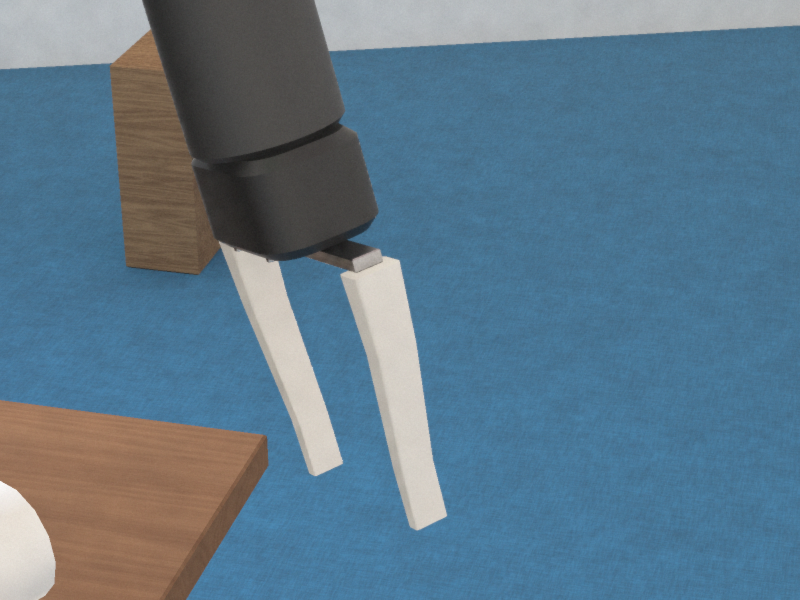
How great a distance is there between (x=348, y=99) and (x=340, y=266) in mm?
3241

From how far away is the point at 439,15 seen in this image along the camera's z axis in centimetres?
428.3

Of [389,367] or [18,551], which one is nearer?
[389,367]

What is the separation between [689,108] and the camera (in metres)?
3.97

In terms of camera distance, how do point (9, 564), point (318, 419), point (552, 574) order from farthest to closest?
point (552, 574) > point (9, 564) > point (318, 419)

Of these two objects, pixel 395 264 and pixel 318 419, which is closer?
pixel 395 264

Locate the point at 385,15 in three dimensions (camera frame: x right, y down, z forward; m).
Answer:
(-0.031, -0.604, 4.267)

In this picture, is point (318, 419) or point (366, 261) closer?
point (366, 261)

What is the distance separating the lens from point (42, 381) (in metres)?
3.02

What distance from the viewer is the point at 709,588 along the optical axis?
253.4 cm

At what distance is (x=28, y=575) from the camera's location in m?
1.19

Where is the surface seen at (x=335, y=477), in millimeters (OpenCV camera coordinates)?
(-89, 245, 2776)

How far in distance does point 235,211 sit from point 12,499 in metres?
0.42

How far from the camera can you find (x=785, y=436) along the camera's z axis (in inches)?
112.60

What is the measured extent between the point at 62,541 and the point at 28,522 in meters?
0.20

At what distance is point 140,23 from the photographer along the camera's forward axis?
13.799 feet

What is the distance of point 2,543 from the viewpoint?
3.869 feet

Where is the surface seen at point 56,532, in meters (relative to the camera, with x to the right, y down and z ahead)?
(-0.239, 0.162, 1.400)

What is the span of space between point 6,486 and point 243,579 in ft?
4.51

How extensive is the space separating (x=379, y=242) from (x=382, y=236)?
0.02 m

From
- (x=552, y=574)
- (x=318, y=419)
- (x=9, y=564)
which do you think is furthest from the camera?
(x=552, y=574)

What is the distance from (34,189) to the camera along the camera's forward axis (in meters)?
3.66

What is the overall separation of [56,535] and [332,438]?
509mm
